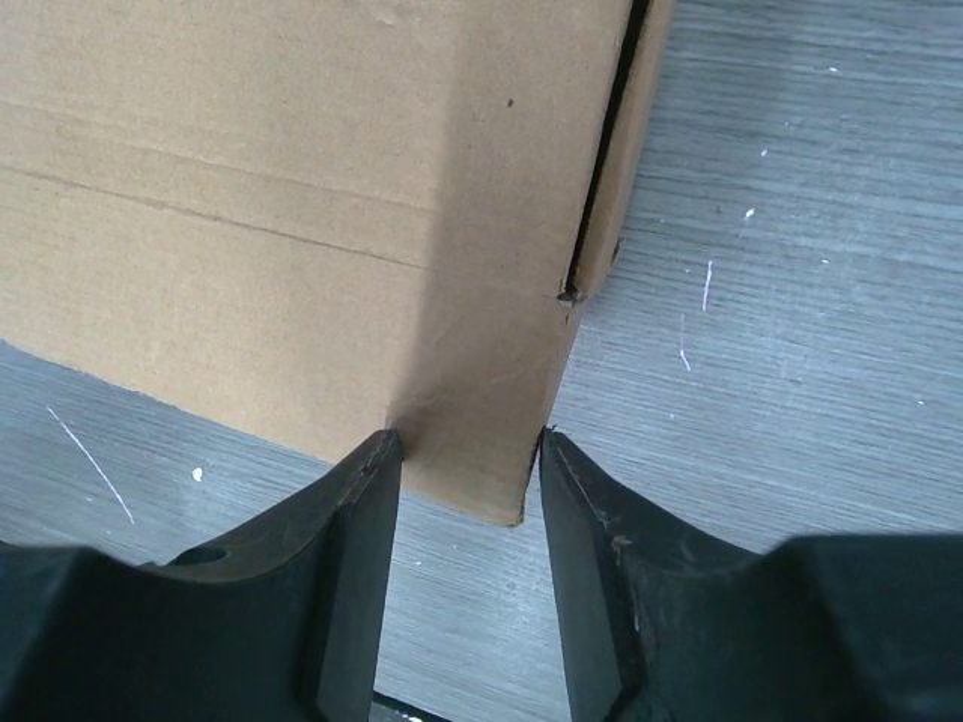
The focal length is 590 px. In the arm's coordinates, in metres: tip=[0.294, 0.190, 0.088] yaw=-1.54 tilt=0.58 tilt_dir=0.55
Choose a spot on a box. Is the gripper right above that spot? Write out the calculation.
Box: pixel (301, 196)
Spot straight below the gripper: (464, 438)
Offset right in the image: about -0.039 m
Offset up in the image: about 0.058 m
Image right, in the arm's axes = (cos(yaw), sin(yaw)) = (cos(-1.54), sin(-1.54)) = (0.031, -1.000)
Image up, in the arm's axes = (-sin(yaw), cos(yaw)) = (1.000, 0.031)
Move = offset right * image right + offset up * image up = -0.039 * (0.031, -1.000) + 0.058 * (1.000, 0.031) = (0.057, 0.041) m
Goal = tip + move = (0.294, 0.190) + (0.057, 0.041) = (0.351, 0.231) m
Length of the move = sqrt(0.057^2 + 0.041^2) = 0.070 m
Lined up (within 0.02 m)? 0.070 >= 0.02, so no
